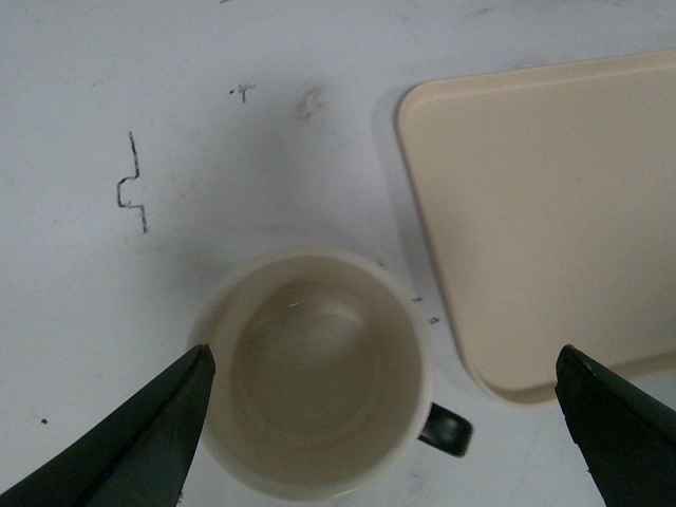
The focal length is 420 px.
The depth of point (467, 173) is 28.2 cm.
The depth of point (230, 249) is 25.5 cm.
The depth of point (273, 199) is 26.7 cm.
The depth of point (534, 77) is 30.5 cm.
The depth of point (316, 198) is 27.0 cm.
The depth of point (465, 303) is 25.7 cm.
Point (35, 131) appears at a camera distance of 26.6 cm.
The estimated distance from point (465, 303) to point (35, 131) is 29.1 cm.
